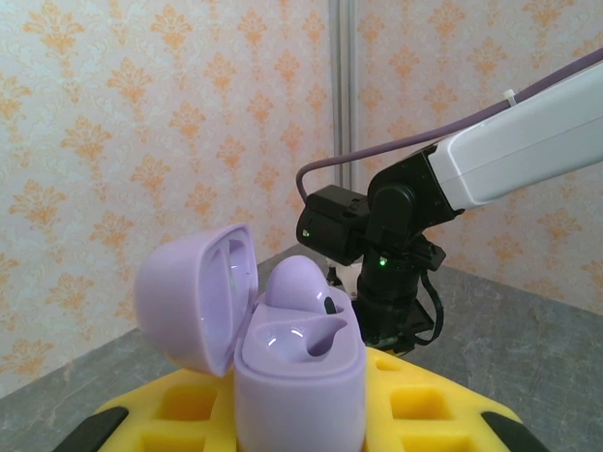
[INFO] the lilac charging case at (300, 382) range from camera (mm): 50
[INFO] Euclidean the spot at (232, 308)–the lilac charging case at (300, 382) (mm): 26
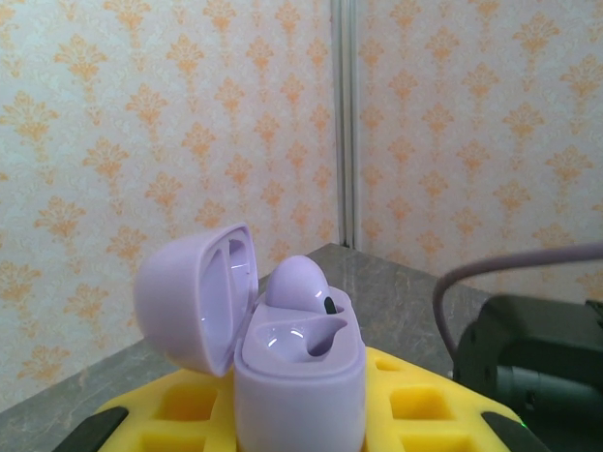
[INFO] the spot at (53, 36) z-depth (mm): 435
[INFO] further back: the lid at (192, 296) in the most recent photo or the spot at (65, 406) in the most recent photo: spot at (65, 406) in the most recent photo
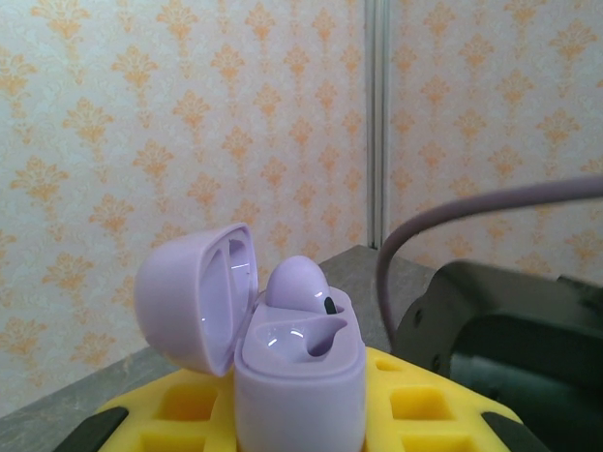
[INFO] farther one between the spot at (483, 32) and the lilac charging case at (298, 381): spot at (483, 32)
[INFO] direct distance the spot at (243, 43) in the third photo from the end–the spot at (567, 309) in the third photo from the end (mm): 633
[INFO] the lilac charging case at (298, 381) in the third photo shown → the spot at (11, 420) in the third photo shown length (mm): 604
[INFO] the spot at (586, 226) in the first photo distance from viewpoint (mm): 570
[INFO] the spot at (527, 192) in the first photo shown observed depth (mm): 609
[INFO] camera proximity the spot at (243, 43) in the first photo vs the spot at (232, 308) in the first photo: spot at (232, 308) in the first photo
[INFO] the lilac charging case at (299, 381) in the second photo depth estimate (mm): 50
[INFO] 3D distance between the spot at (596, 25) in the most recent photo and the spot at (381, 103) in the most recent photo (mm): 363
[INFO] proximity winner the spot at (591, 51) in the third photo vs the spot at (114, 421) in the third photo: spot at (114, 421) in the third photo
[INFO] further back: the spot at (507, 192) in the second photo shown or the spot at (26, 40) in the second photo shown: spot at (507, 192) in the second photo shown
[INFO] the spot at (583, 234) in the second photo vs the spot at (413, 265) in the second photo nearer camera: spot at (583, 234) in the second photo
